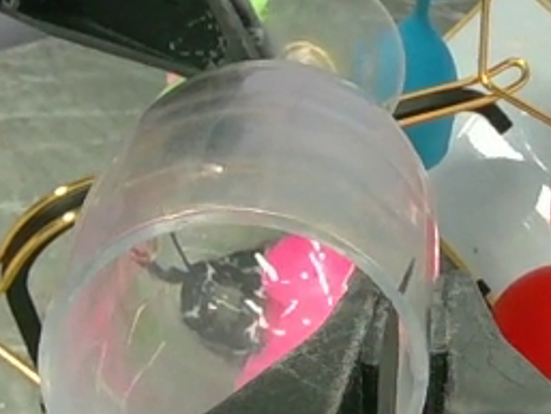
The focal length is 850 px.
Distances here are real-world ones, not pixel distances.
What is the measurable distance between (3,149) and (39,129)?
3.4 centimetres

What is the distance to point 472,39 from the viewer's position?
72.2 cm

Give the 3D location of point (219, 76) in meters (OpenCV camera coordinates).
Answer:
(-0.011, -0.027, 0.182)

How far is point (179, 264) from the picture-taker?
0.170m

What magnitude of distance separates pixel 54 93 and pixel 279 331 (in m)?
0.701

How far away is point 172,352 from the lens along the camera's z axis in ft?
0.550

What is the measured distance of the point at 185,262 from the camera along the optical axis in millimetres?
171

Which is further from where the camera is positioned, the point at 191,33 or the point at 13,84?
the point at 13,84

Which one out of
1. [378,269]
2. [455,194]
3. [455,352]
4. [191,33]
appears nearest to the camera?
[455,352]

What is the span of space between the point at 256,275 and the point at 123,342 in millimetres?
27

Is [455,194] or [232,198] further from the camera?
[455,194]

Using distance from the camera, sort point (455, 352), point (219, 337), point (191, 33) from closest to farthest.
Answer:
1. point (455, 352)
2. point (219, 337)
3. point (191, 33)

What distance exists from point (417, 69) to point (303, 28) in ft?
0.901

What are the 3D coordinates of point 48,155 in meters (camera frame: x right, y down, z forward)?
(-0.191, -0.045, 0.781)

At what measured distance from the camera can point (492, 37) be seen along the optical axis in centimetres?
71.4

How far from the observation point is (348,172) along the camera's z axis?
0.155 metres

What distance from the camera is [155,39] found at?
0.917 ft

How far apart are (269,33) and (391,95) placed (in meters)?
0.046

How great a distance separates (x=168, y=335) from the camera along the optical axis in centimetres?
16.9

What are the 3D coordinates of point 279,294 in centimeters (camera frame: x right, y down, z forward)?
(0.1, 1.7, 16.9)

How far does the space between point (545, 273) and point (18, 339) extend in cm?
40.2

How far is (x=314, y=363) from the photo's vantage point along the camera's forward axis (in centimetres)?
9.9

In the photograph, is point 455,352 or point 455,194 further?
point 455,194
